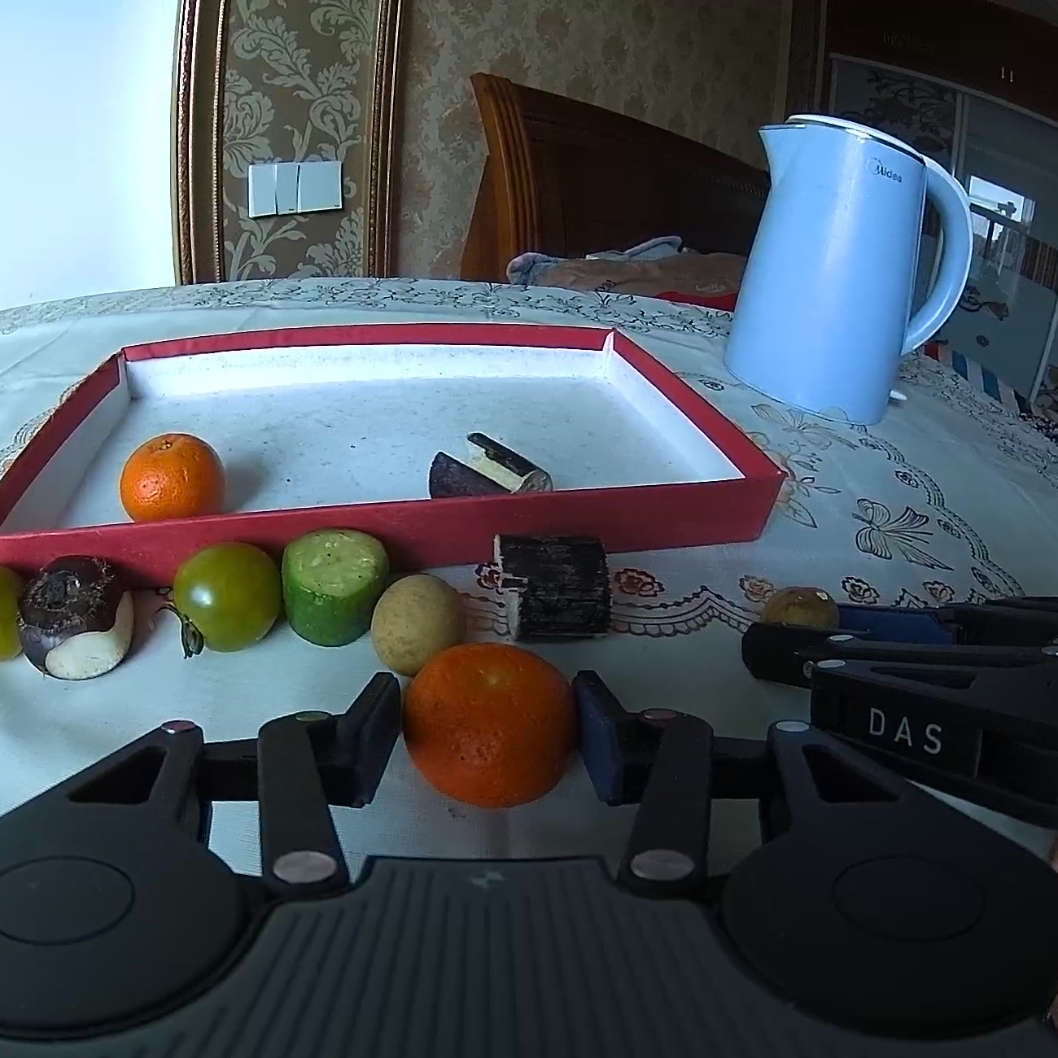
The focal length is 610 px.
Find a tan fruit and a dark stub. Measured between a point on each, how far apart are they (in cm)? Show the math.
Tan fruit: pixel (418, 622), depth ~ 17.1 cm
Dark stub: pixel (557, 586), depth ~ 17.9 cm
Difference across the image ~ 4.1 cm
Depth difference = 17.9 - 17.1 = 0.8 cm
Straight-line distance = sqrt(difference across the image**2 + depth difference**2) = sqrt(4.1**2 + 0.8**2) = 4.2 cm
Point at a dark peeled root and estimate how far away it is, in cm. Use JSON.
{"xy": [76, 616], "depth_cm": 15.5}
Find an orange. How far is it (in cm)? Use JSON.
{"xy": [487, 732], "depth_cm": 12.7}
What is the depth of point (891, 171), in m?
0.302
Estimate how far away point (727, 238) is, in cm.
186.4
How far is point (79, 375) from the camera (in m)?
0.365
